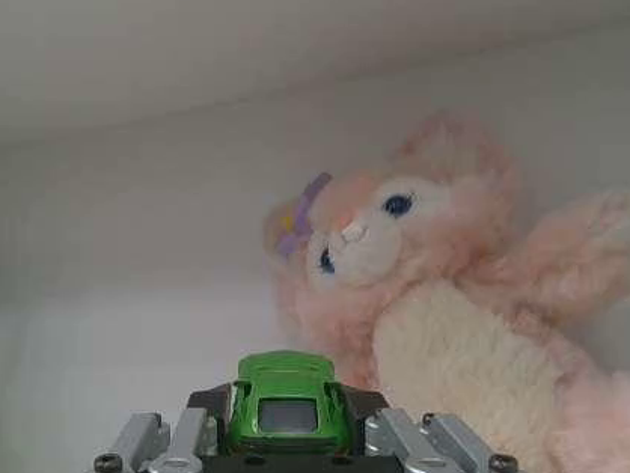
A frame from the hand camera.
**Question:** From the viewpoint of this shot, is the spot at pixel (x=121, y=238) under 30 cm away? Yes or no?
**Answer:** no

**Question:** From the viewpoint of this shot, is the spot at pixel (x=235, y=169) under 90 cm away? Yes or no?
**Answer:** yes

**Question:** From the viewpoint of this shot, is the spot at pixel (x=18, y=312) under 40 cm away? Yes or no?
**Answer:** no

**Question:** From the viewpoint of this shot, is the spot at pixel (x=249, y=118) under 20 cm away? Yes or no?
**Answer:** no

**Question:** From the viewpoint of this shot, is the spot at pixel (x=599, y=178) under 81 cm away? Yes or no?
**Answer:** yes

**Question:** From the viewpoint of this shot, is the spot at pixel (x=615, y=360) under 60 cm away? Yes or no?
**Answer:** yes

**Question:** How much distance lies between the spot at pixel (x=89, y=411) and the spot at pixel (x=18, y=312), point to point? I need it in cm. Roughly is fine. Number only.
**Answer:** 14

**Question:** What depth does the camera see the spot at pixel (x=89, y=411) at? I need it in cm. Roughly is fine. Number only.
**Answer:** 54

